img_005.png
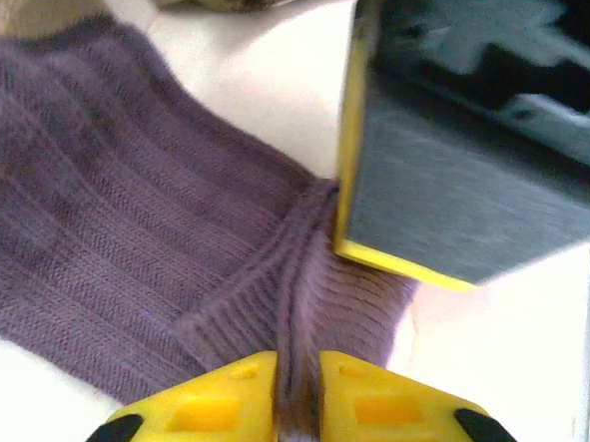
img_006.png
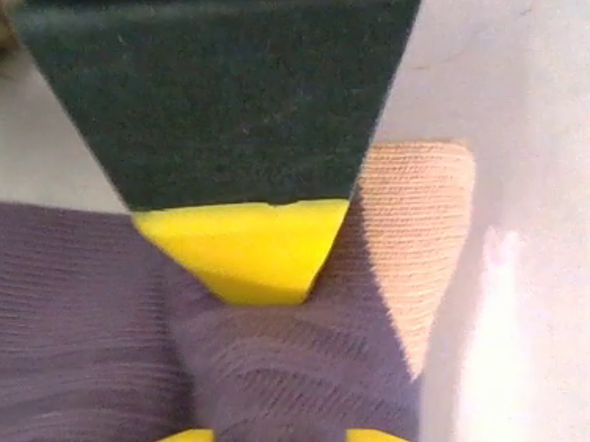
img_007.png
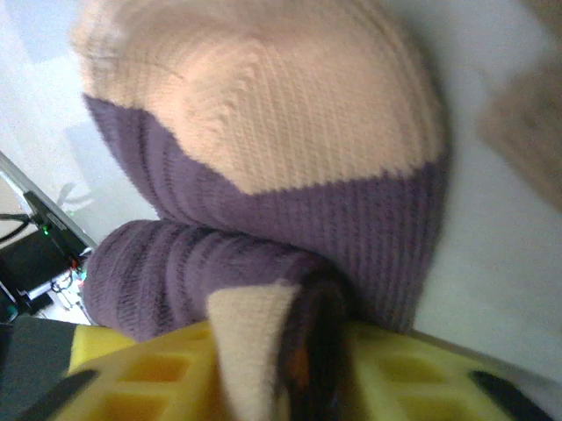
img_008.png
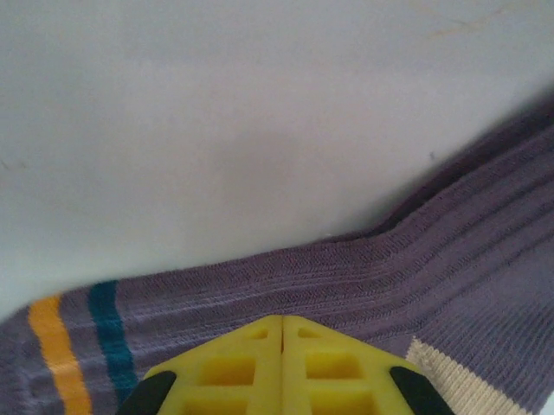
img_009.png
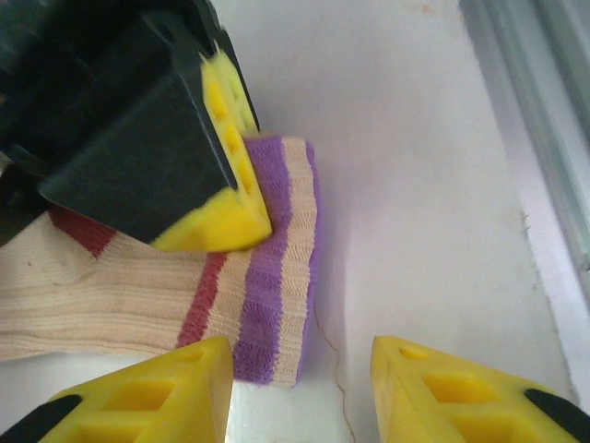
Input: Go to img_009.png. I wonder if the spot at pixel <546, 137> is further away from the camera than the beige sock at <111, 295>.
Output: no
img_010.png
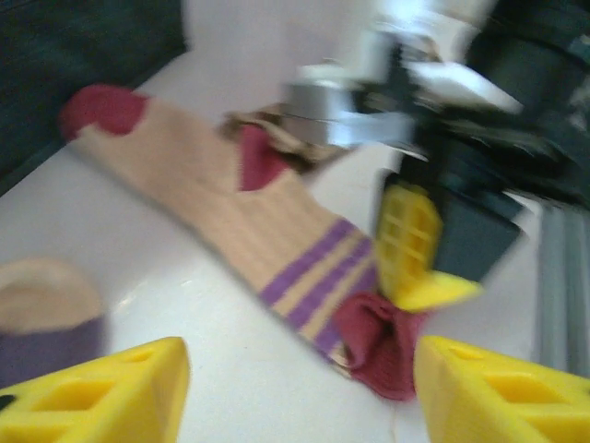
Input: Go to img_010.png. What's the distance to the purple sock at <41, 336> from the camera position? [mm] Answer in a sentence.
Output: The estimated depth of the purple sock at <41, 336> from the camera is 172 millimetres.
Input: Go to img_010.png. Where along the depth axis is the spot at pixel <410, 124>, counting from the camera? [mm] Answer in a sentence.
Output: The camera sees the spot at pixel <410, 124> at a depth of 136 millimetres.
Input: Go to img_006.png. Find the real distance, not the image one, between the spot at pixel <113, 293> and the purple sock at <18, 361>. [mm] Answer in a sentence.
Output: Measured point to point, the spot at pixel <113, 293> and the purple sock at <18, 361> are 26 millimetres apart.
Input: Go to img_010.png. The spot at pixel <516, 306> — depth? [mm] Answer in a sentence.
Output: By my estimate, the spot at pixel <516, 306> is 237 millimetres from the camera.
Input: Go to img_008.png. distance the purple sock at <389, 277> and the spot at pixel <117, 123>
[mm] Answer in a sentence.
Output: As the crow flies, the purple sock at <389, 277> to the spot at pixel <117, 123> is 111 millimetres.
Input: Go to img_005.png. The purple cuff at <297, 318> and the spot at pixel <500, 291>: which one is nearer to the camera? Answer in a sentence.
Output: Depth-wise, of the purple cuff at <297, 318> and the spot at pixel <500, 291>, the nearer is the purple cuff at <297, 318>.
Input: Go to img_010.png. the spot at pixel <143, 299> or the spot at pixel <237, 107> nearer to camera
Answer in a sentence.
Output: Weighing the spot at pixel <143, 299> against the spot at pixel <237, 107> for camera distance, the nearer is the spot at pixel <143, 299>.
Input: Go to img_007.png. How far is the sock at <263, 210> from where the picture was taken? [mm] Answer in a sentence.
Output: From the lens, the sock at <263, 210> is about 68 millimetres away.
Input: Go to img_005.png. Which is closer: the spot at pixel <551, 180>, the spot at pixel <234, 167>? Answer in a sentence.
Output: Of the spot at pixel <551, 180> and the spot at pixel <234, 167>, the shallower in depth is the spot at pixel <551, 180>.
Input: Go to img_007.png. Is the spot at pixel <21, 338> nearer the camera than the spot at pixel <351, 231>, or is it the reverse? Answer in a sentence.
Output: Comparing how far the spot at pixel <21, 338> and the spot at pixel <351, 231> are from the camera, the nearer is the spot at pixel <351, 231>.
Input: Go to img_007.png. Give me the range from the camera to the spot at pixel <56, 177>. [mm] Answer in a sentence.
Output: From the lens, the spot at pixel <56, 177> is about 283 millimetres away.
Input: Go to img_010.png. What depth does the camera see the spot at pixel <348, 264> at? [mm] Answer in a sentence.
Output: Seen from the camera, the spot at pixel <348, 264> lies at a depth of 230 millimetres.
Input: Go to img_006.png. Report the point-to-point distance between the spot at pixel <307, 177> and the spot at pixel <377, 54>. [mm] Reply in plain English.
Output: Straight-line distance, the spot at pixel <307, 177> to the spot at pixel <377, 54>: 26 millimetres.
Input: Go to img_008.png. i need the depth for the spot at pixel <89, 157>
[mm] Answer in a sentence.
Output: The distance between the lens and the spot at pixel <89, 157> is 119 millimetres.
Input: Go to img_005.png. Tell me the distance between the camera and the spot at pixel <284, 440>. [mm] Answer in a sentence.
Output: The camera is separated from the spot at pixel <284, 440> by 84 millimetres.
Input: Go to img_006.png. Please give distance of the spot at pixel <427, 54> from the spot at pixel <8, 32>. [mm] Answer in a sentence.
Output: The spot at pixel <427, 54> and the spot at pixel <8, 32> sit about 119 millimetres from each other.
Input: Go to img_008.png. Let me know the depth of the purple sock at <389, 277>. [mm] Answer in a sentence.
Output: The camera is separated from the purple sock at <389, 277> by 123 millimetres.
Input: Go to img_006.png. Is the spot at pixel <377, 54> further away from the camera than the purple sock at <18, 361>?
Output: no
